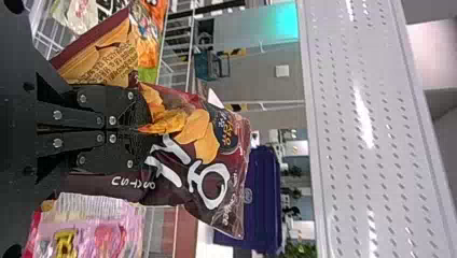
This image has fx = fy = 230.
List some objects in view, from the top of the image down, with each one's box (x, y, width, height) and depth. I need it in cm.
- white wire rack: [297, 0, 160, 258], 36.4 cm
- pink candy bag: [24, 194, 122, 64], 28.0 cm

